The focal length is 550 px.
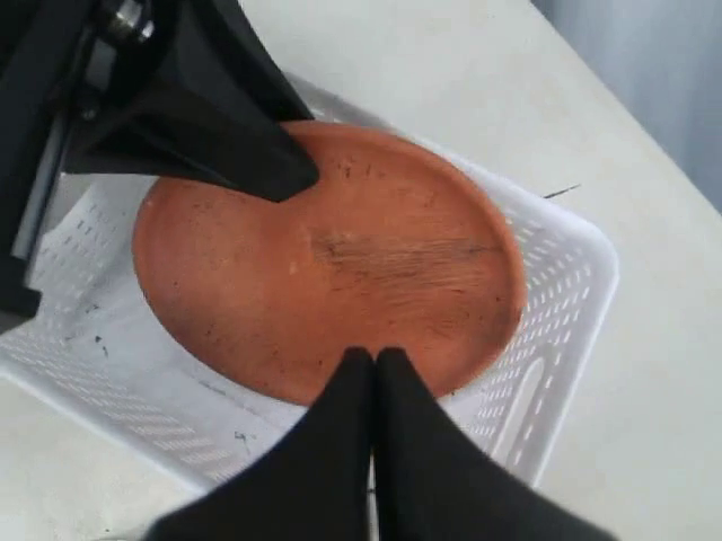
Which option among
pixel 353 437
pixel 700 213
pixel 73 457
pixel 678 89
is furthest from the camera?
pixel 678 89

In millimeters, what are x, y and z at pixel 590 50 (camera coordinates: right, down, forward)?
(277, -240, 674)

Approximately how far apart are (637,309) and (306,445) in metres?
0.270

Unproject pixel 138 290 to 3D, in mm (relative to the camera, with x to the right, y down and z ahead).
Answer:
(-111, 20, 279)

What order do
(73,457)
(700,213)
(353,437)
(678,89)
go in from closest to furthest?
1. (353,437)
2. (73,457)
3. (700,213)
4. (678,89)

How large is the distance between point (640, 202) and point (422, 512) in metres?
0.297

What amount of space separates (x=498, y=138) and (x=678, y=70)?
0.458m

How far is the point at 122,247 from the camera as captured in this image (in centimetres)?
28.2

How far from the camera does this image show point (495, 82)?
12.99 inches

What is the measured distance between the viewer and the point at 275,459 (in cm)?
7.3

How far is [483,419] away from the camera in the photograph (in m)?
0.267

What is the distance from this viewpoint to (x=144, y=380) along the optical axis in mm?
265

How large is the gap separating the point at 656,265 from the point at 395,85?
17.6 centimetres

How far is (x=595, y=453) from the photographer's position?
0.898 ft

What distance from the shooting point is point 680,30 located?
608 millimetres

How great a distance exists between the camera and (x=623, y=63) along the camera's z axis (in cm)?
67.2

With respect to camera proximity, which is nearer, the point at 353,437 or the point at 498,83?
the point at 353,437

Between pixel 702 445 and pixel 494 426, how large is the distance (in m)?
0.111

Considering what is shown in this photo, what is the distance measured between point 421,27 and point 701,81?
0.464 meters

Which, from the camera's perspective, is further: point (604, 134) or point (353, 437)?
point (604, 134)

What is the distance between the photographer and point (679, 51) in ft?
2.060

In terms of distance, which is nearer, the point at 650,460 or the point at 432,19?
the point at 650,460

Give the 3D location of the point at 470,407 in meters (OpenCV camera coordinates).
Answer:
(0.055, 0.078, 0.274)
